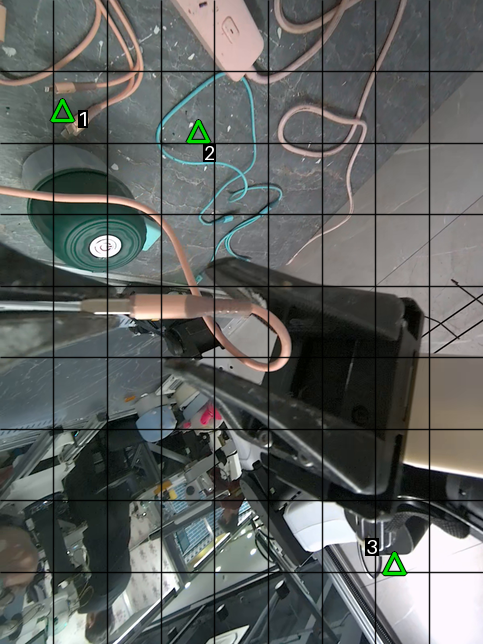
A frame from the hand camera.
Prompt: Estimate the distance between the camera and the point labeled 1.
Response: 0.245m

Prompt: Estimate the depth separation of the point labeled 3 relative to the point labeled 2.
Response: 0.303m

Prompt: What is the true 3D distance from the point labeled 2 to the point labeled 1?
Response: 0.137m

